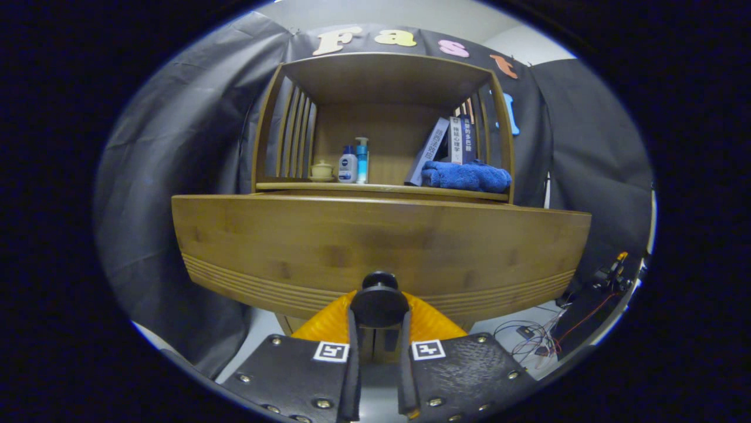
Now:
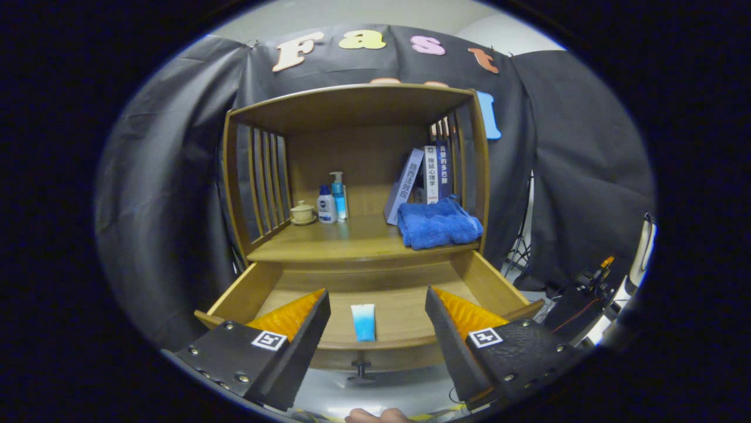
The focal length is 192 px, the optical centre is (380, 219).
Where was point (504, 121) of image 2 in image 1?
[522, 120]
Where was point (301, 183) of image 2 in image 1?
[325, 147]
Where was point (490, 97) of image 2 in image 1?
[510, 98]
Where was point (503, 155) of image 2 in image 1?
[522, 150]
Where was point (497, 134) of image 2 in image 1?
[516, 130]
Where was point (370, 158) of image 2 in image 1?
[396, 131]
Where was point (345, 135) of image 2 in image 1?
[375, 110]
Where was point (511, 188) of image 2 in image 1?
[529, 184]
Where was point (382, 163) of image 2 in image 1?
[408, 137]
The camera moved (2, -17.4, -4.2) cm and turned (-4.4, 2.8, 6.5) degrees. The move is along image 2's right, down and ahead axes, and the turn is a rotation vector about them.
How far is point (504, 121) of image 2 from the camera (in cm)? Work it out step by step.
In image 1: (522, 120)
Lens distortion: too large to triangulate
Depth ≈ 70.5 cm
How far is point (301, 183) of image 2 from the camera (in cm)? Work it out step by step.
In image 1: (325, 147)
Lens distortion: too large to triangulate
Depth ≈ 66.3 cm
